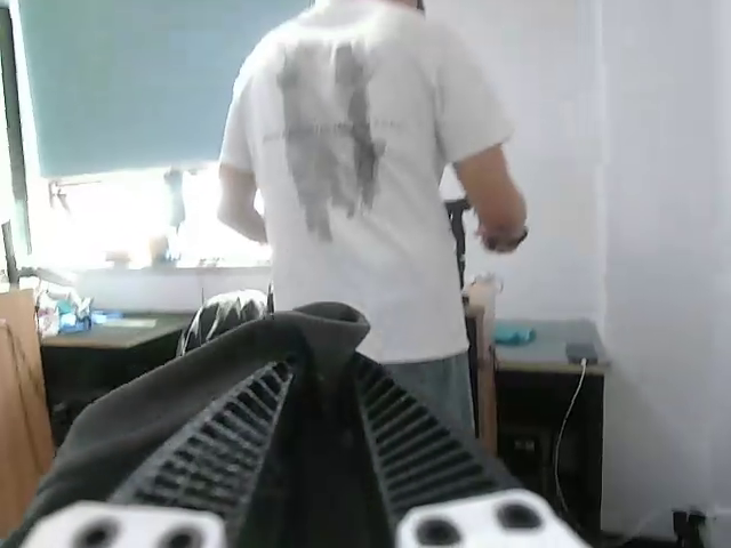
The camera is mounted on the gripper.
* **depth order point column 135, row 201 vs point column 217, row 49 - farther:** Point column 135, row 201
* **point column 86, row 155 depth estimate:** 7.5 ft
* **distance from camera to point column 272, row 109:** 2.6 ft
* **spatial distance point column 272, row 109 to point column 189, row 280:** 5.6 ft
